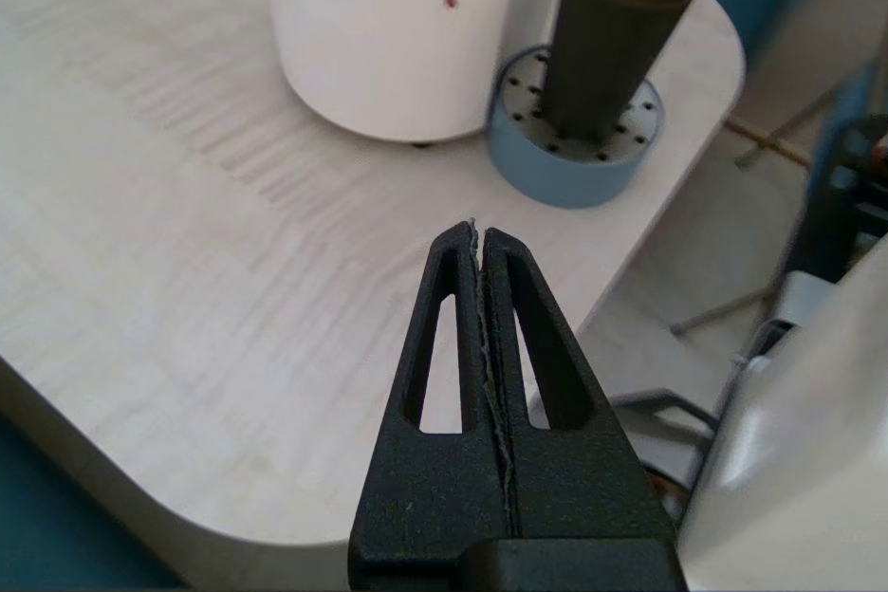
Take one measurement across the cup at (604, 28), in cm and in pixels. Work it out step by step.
Actual span: about 6.4 cm
Edges: (560, 2), (655, 58)
Span in the image = sqrt((655 - 560)^2 + (58 - 2)^2) = 110 px
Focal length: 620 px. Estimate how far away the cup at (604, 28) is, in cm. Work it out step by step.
Distance = focal length * actual span / span in the image = 620 * 6.4 / 110 = 36.1 cm
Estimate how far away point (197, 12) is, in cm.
53.9
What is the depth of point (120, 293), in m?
0.398
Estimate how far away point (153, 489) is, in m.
0.338
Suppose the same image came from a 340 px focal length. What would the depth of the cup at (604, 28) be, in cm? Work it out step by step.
Distance = focal length * actual span / span in the image = 340 * 6.4 / 110 = 19.8 cm
